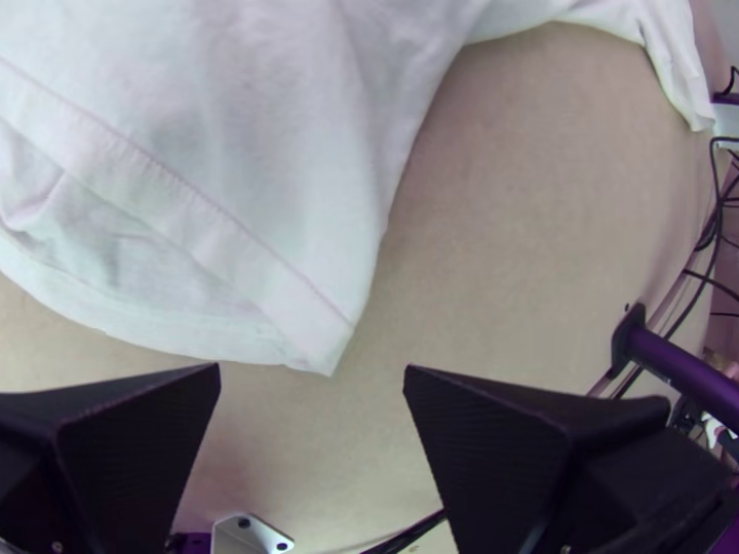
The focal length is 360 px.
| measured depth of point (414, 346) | 165 millimeters |
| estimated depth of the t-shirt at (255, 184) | 123 millimeters |
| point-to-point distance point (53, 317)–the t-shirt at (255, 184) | 109 millimeters |
